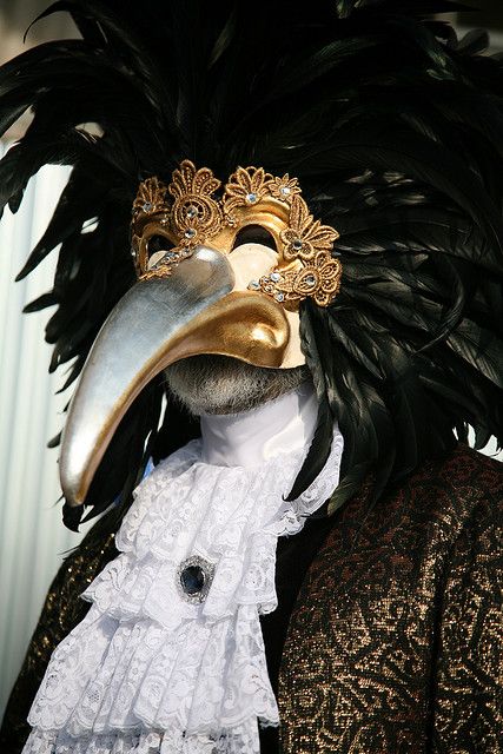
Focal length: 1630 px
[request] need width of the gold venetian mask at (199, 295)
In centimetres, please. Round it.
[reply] Approximately 17 centimetres.
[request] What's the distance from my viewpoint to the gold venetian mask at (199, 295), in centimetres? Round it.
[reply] I'd estimate 130 centimetres.
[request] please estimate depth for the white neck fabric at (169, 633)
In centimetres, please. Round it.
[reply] Close to 133 centimetres.
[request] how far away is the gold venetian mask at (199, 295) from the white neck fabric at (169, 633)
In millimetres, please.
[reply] That's roughly 277 millimetres.
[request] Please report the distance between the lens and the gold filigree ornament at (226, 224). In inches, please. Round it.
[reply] It's roughly 53 inches from the lens.
